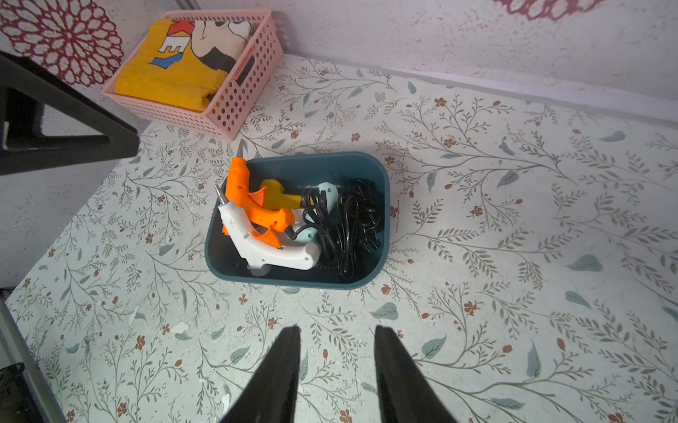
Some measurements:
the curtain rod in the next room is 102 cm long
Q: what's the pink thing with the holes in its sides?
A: a plastic basket
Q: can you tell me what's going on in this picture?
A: a dark teal bin holding orange, white and yellow plastic items and bundled black cables sits on a leafy floral surface, with a pink basket holding yellow fabric behind it and dark gripper parts in view.
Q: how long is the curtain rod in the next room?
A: 102 cm
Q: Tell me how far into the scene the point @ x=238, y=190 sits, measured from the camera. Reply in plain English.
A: The camera sees the point @ x=238, y=190 at a depth of 0.31 m.
